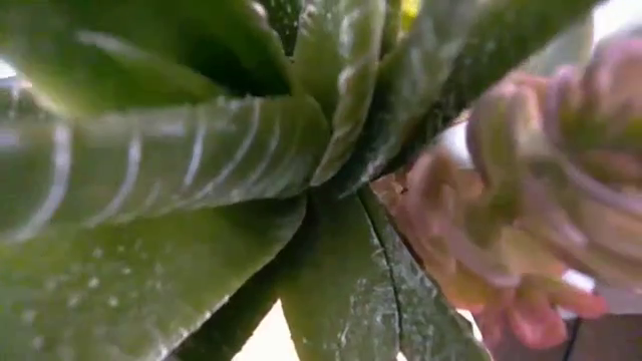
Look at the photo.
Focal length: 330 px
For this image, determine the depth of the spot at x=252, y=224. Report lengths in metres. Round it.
about 0.08 metres

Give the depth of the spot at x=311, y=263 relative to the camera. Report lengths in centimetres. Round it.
about 9 centimetres

